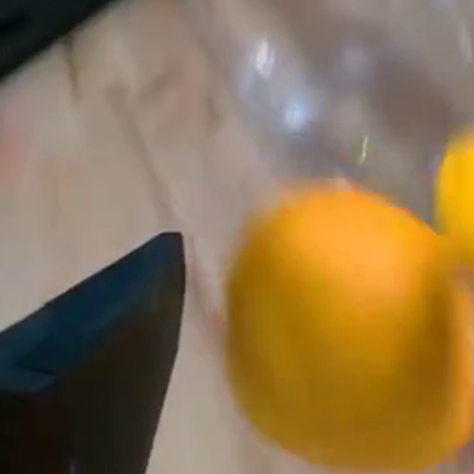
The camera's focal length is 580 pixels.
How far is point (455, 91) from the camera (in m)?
0.326
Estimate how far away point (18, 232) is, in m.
0.406
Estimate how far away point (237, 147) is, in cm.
36.7
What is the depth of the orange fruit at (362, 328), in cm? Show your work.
Real size ~ 4.8 cm
Opposite edges: (227, 328), (473, 328)
Apparent size = 473 - 227 = 246 px
Depth = focal length * real size / apparent size = 580 * 4.8 / 246 = 11.3 cm
